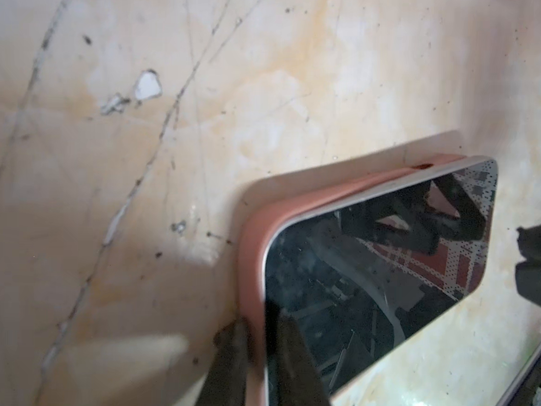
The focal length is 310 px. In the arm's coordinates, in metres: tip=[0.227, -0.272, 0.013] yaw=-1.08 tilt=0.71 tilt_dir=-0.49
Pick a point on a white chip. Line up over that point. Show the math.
White chip: at (147, 85)
Where the gripper would land: (258, 341)
Gap right in the image ≈ -0.029 m
Gap up in the image ≈ 0.070 m
Image right, in the arm's axes = (cos(yaw), sin(yaw)) = (cos(-1.08), sin(-1.08)) = (0.471, -0.882)
Image up, in the arm's axes = (-sin(yaw), cos(yaw)) = (0.882, 0.471)
Move = gap right × image right + gap up × image up = -0.029 × (0.471, -0.882) + 0.070 × (0.882, 0.471) = (0.048, 0.059) m
New position = tip + move = (0.227, -0.272) + (0.048, 0.059) = (0.275, -0.213) m
Length of the move = √(0.048² + 0.059²) = 0.076 m
Lined up to begin with (within 0.02 m)? 0.076 ≥ 0.02, so no
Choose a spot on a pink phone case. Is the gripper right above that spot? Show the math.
Pink phone case: at (250, 271)
Where the gripper would land: (258, 341)
Gap right in the image ≈ -0.003 m
Gap up in the image ≈ 0.021 m
Image right, in the arm's axes = (cos(yaw), sin(yaw)) = (cos(-1.08), sin(-1.08)) = (0.471, -0.882)
Image up, in the arm's axes = (-sin(yaw), cos(yaw)) = (0.882, 0.471)
Move = gap right × image right + gap up × image up = -0.003 × (0.471, -0.882) + 0.021 × (0.882, 0.471) = (0.017, 0.013) m
New position = tip + move = (0.227, -0.272) + (0.017, 0.013) = (0.244, -0.259) m
Length of the move = √(0.017² + 0.013²) = 0.021 m
Lined up (within 0.02 m)? 0.021 ≥ 0.02, so no
